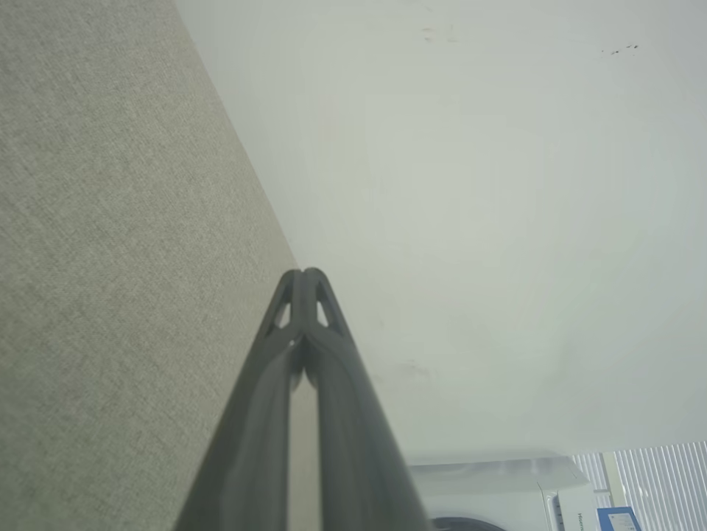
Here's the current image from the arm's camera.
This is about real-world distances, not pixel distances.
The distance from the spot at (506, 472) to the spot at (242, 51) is 51.8 inches.
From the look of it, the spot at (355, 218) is 26.5 inches from the camera.
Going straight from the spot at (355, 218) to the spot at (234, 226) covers 14.7 inches.
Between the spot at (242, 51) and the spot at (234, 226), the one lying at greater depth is the spot at (242, 51).
